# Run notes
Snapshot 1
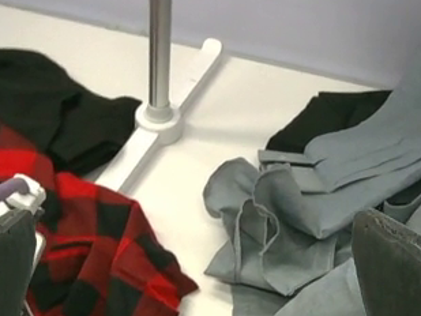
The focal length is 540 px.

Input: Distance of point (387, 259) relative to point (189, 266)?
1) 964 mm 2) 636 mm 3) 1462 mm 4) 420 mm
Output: 4
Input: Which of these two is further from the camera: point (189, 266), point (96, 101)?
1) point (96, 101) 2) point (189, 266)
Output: 1
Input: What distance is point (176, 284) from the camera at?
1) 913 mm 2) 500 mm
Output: 2
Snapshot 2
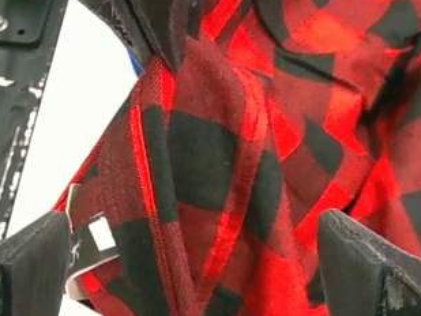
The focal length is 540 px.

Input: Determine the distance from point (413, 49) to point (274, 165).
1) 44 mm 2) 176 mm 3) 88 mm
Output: 2
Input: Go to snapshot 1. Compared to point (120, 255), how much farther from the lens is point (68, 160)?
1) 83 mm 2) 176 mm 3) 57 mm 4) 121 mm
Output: 1
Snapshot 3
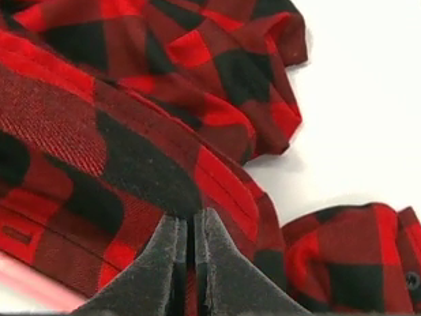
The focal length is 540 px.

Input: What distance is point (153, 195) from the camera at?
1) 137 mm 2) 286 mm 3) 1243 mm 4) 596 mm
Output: 1
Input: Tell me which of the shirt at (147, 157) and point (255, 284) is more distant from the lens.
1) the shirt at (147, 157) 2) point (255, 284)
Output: 1
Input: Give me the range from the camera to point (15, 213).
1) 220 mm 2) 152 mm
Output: 1
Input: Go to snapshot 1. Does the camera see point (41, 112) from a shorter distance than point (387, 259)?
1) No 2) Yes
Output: 1
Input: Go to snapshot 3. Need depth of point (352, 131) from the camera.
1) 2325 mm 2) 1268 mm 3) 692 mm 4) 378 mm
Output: 4
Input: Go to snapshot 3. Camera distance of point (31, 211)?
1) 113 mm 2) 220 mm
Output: 2
